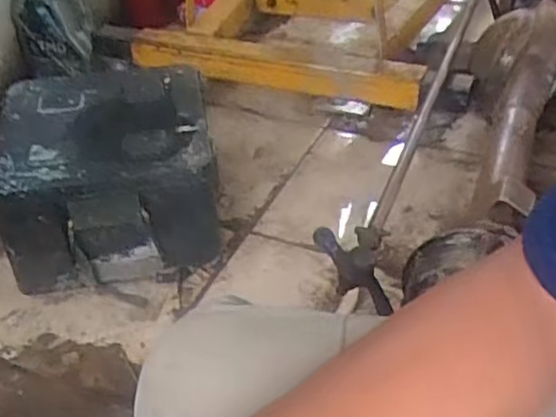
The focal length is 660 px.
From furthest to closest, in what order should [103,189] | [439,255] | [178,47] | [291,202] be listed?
[178,47] > [291,202] > [103,189] > [439,255]

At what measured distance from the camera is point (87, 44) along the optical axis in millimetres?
1427

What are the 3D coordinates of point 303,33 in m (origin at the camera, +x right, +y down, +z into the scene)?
(0.069, -0.468, 1.759)

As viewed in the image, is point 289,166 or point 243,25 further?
point 243,25

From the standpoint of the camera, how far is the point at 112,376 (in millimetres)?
979

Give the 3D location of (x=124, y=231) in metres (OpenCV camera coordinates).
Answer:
(-0.252, 0.038, 1.072)

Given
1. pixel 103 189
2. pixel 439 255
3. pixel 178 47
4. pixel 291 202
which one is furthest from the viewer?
pixel 178 47

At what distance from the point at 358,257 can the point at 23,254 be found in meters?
0.536

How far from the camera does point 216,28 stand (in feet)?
4.707

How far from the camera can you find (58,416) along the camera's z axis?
90.4cm

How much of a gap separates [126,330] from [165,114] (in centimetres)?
36.9

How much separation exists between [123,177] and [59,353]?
0.291 m

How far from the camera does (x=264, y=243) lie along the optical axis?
120.9 cm

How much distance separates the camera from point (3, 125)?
107.6 centimetres

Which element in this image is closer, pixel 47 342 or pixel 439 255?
pixel 439 255

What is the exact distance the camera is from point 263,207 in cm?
130.4

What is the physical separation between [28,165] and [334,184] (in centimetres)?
66.9

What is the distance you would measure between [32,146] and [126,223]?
7.66 inches

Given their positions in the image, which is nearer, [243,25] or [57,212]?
[57,212]

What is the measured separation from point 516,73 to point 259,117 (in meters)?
0.574

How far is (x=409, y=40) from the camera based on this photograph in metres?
1.548

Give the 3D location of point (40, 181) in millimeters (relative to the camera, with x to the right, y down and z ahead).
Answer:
(-360, -41, 985)

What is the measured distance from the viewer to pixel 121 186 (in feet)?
3.281
